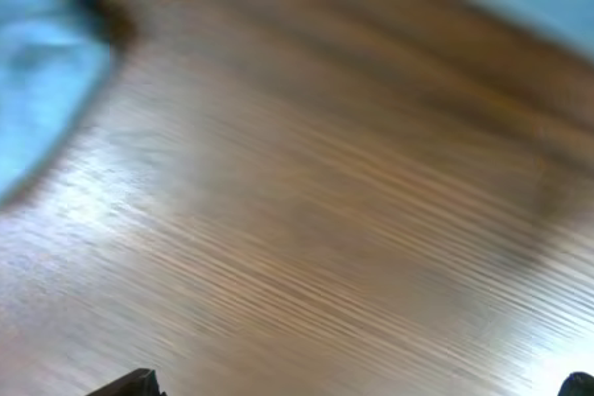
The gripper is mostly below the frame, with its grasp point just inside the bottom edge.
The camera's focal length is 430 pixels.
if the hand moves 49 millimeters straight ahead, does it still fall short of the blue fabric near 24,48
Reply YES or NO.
YES
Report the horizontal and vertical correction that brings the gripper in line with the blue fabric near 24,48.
left 99 millimeters, up 70 millimeters
